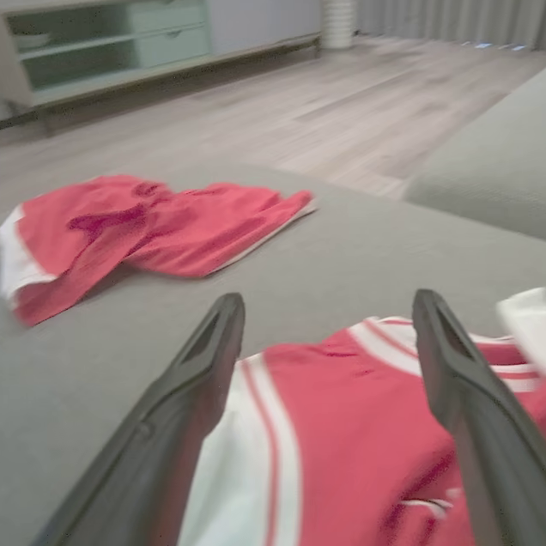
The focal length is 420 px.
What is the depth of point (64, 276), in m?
0.323
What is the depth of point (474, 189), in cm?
55.5
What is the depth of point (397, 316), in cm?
28.8
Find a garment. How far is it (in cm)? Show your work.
Position in the image: (110, 221)
Opposite edges: (2, 269), (275, 191)
Span in pixels = sqrt((275 - 2)^2 + (269 - 191)^2) = 284 px
Real span ≈ 24.9 cm
Depth = focal length * real span / span in pixels = 420 * 24.9 / 284 = 36.8 cm
